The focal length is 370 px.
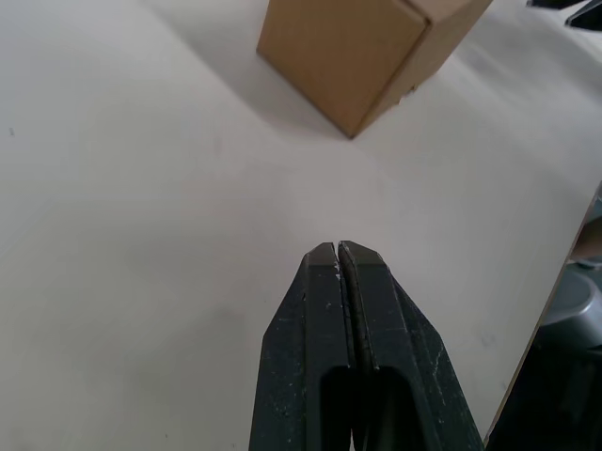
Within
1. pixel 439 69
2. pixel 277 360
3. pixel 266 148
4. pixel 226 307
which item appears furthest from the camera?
pixel 439 69

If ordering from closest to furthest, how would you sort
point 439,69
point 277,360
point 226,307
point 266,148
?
1. point 277,360
2. point 226,307
3. point 266,148
4. point 439,69

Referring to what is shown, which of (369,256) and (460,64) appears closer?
(369,256)

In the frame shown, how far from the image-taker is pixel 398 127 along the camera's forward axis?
0.208 meters

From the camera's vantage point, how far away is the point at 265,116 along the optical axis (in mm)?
179

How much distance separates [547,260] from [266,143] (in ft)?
0.532

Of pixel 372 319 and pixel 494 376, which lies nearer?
pixel 372 319

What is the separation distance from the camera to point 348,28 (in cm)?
15.4

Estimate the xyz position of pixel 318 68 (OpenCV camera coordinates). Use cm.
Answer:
(0.8, -7.4, 17.4)

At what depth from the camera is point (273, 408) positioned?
55 mm

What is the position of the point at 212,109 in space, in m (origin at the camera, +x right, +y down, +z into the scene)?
(-0.041, -0.053, 0.170)

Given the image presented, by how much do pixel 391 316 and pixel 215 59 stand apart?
0.165 m

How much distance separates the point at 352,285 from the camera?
0.236 ft

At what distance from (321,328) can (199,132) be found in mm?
123

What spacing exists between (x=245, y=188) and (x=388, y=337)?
0.106 meters

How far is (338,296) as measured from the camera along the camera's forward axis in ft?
0.227

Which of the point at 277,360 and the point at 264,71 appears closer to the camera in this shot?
the point at 277,360

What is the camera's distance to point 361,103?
17.2cm

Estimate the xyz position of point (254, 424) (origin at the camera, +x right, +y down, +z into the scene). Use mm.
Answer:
(-7, 29, 54)

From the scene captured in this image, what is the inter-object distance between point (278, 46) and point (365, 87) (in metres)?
0.050

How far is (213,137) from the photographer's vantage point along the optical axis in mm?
162

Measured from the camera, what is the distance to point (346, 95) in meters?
0.174

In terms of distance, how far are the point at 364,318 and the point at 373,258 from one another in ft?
0.061
